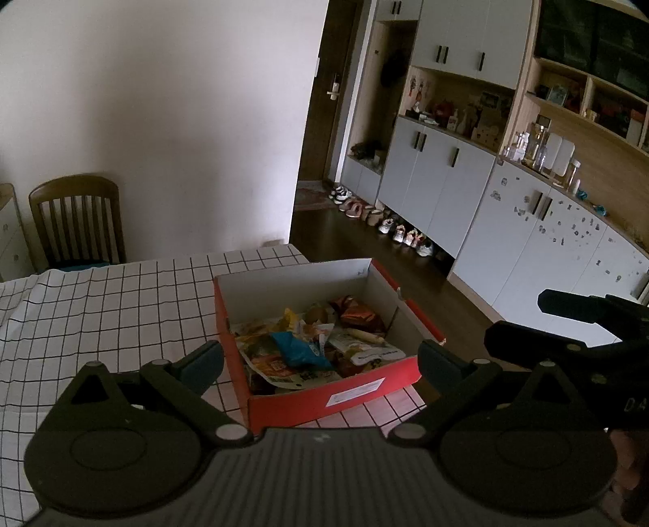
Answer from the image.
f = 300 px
Query: Relative to the camera, is point <364, 240> farther off than point <480, 337>?
Result: Yes
Query: Under 6000 mm from the camera, point <332, 185>?
Result: Yes
Query: depth of point <154, 125>
(Unit: mm)
Result: Around 894 mm
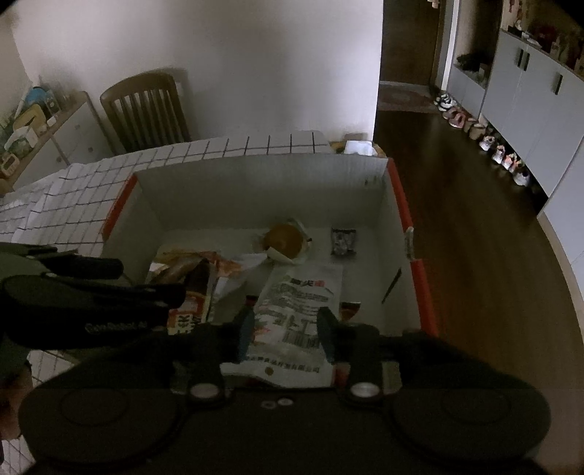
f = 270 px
Query: Relative to the camera, is point <385, 103> farther off than point <320, 293>?
Result: Yes
Query: Under 1800 mm from the camera, point <488, 258>?
Result: Yes
Query: depth of point <292, 453>
(Unit: mm)
Result: Around 38 mm
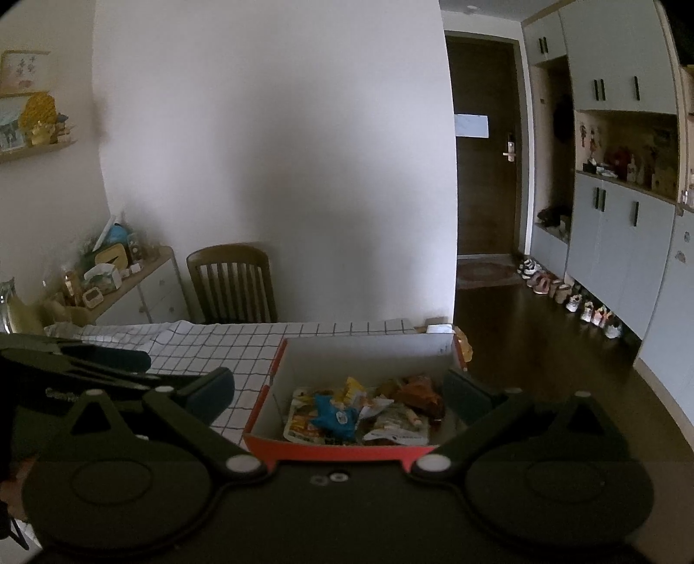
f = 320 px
Query: Relative to the camera, is point <96, 376> farther off than point <454, 29>?
Result: No
Query: Under 3400 mm from the camera, point <592, 130>?
Result: Yes
Query: depth of point <509, 344>
(Unit: mm)
Result: Around 1732 mm
